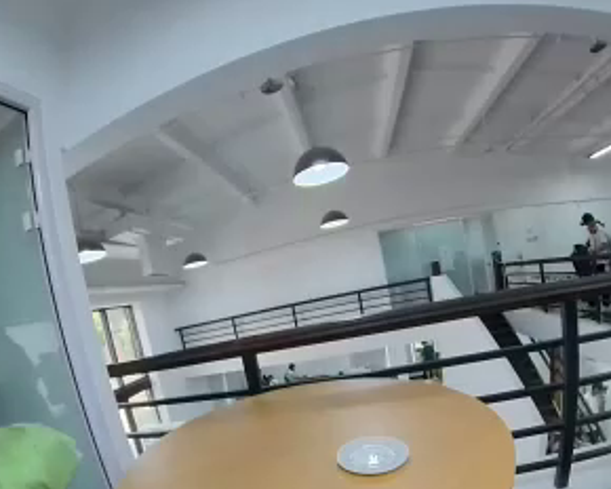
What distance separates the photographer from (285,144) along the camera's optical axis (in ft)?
18.285

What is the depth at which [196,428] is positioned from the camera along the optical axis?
0.868 metres

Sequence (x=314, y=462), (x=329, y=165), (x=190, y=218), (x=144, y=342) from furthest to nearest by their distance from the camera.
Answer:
(x=190, y=218), (x=144, y=342), (x=329, y=165), (x=314, y=462)

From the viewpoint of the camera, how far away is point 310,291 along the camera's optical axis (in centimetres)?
720.1

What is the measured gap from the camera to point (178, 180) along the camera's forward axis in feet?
17.468

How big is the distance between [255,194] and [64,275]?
5954mm

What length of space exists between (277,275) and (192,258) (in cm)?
193.7

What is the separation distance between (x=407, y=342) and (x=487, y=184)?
4.010 meters

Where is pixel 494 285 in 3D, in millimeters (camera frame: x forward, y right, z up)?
(7073, 4350, -719)

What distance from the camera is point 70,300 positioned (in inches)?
45.65

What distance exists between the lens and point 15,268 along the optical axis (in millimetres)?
1135

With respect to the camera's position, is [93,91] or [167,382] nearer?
[93,91]

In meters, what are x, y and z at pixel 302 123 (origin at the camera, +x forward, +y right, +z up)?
(4.913, -0.018, 1.799)

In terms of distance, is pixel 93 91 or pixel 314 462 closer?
pixel 314 462

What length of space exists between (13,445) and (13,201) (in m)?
1.645

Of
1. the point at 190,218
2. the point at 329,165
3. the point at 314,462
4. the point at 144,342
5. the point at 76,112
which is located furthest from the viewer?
the point at 190,218

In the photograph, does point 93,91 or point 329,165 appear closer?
point 93,91

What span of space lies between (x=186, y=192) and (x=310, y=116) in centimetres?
253.1

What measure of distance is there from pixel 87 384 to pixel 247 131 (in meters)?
4.437

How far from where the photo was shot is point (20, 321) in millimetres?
1098

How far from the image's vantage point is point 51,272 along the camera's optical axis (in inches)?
44.92

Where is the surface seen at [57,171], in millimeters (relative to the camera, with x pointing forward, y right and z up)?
(1334, -1169, 439)

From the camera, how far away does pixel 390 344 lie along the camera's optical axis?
673.7cm
